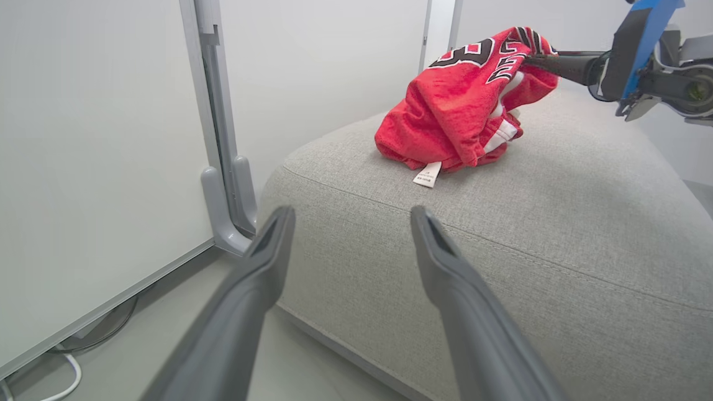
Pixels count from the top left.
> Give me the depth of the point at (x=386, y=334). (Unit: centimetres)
36.0
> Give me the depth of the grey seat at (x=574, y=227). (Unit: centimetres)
27.0
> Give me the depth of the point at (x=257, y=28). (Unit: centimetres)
61.6
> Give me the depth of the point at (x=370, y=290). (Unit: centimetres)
34.8
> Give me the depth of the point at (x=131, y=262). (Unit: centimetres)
53.8
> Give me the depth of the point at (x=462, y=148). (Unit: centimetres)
31.1
